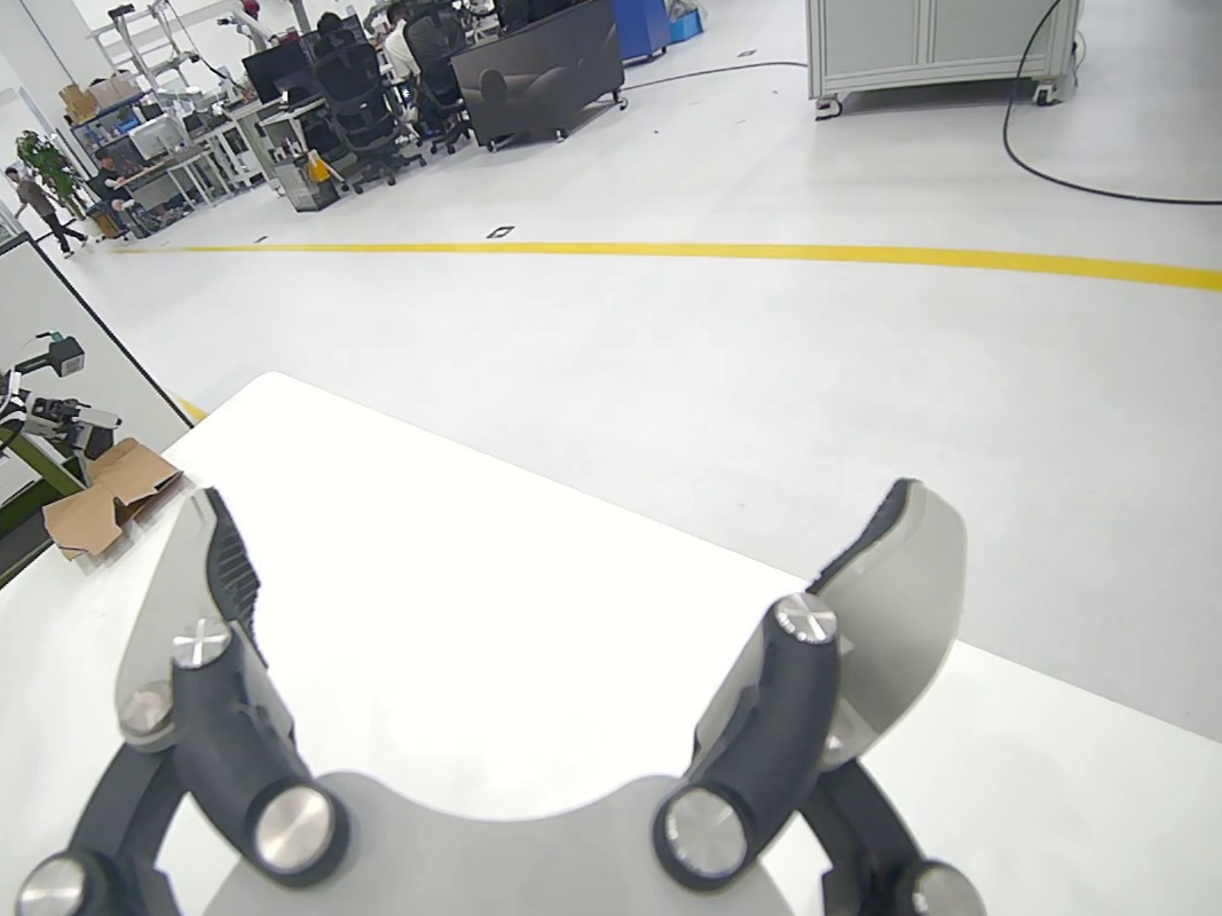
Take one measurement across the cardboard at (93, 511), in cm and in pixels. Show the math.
Real size ≈ 14.4 cm
Opposite edges: (59, 545), (154, 453)
Apparent size = √((154 − 59)² + (545 − 453)²) = 132 px
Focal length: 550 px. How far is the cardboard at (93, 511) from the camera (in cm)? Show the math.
Depth = focal length × real size ÷ apparent size = 550 × 14.4 ÷ 132 = 60.0 cm
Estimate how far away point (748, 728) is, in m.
0.065
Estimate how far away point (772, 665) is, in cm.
7.1
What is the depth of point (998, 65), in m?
1.649
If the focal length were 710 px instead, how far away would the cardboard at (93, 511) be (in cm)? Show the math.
Depth = focal length × real size ÷ apparent size = 710 × 14.4 ÷ 132 = 77.5 cm
